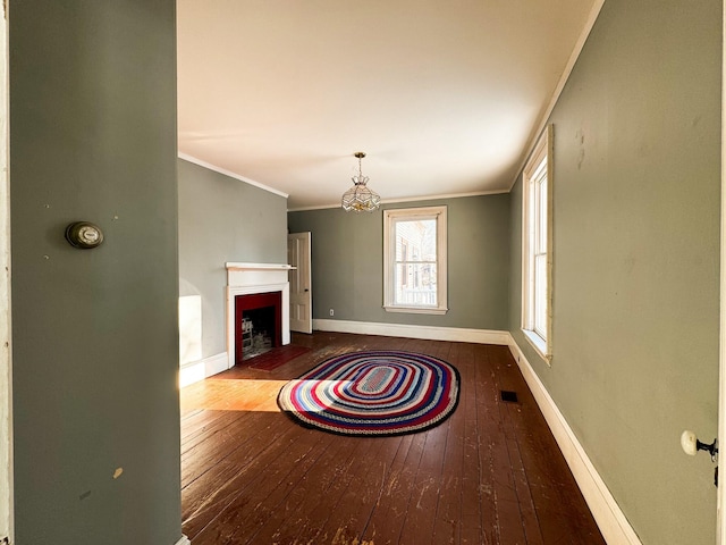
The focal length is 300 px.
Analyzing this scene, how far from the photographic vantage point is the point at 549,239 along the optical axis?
2283mm

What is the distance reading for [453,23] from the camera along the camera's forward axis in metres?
1.55

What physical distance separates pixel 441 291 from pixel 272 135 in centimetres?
361

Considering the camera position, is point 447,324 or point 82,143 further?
point 447,324

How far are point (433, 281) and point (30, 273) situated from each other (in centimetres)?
505

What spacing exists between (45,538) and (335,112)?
8.65 ft

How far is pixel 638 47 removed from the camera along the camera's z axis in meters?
1.13

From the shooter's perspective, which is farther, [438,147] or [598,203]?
[438,147]

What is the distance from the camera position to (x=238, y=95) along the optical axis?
7.22ft

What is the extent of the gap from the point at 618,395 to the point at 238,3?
8.08 ft

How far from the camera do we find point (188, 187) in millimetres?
3377

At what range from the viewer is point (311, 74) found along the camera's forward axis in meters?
1.95

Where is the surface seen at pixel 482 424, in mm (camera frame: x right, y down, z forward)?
(948, 1200, 2414)

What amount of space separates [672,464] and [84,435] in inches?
71.4

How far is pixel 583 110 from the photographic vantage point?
1.68 meters

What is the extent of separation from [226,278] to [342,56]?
294 cm

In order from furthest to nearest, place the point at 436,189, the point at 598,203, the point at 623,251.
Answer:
the point at 436,189, the point at 598,203, the point at 623,251

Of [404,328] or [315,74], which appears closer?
[315,74]

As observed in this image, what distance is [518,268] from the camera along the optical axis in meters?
3.89

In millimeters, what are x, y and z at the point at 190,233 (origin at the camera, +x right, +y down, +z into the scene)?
(-1909, -432, 3361)

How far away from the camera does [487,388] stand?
311 cm

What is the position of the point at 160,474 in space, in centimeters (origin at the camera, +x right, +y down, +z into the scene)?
(-77, 77, 116)

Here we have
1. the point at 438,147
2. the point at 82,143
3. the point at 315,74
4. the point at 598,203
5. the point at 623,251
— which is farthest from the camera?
the point at 438,147
